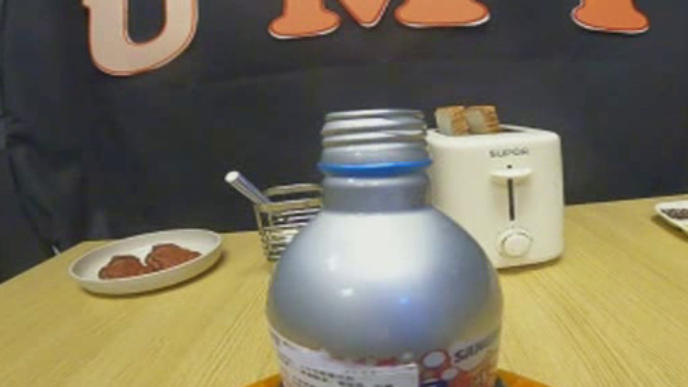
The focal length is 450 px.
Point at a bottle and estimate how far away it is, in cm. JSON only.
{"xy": [387, 282], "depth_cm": 9.6}
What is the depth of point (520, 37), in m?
0.62
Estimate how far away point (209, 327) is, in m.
0.32
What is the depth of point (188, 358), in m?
0.28
